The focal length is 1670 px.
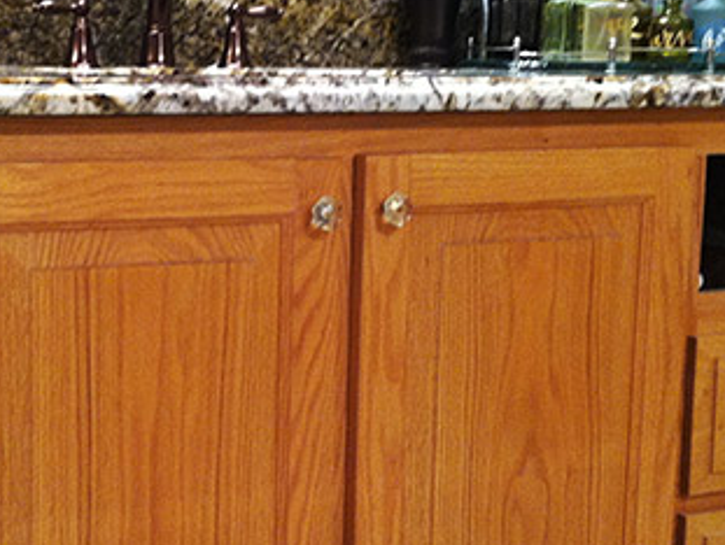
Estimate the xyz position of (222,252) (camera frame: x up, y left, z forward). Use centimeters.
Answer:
(2, 14, 164)

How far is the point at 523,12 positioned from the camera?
7.74 feet

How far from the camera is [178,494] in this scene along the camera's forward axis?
1.65 meters

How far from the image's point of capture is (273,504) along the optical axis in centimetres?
171

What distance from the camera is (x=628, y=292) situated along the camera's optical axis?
1.92 meters

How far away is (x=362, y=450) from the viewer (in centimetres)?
175

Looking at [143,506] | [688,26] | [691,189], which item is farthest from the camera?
[688,26]

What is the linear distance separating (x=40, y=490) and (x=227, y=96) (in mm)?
417

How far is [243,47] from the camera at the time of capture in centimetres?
215

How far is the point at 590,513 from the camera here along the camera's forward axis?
6.35 feet

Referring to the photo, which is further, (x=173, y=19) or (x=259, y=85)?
(x=173, y=19)

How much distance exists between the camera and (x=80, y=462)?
5.22ft

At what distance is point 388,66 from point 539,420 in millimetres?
677

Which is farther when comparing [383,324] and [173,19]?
[173,19]

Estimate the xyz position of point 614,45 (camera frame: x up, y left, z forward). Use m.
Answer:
(0.31, -0.34, 2.32)

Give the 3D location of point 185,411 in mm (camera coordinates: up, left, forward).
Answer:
(-137, 175, 1643)

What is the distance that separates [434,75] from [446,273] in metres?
0.36

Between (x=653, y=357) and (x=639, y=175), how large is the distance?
0.70ft

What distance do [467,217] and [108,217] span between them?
1.35 ft

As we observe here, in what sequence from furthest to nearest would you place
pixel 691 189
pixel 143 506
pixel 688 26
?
pixel 688 26 > pixel 691 189 > pixel 143 506

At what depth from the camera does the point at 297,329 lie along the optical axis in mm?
1697

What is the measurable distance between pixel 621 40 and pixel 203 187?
897mm
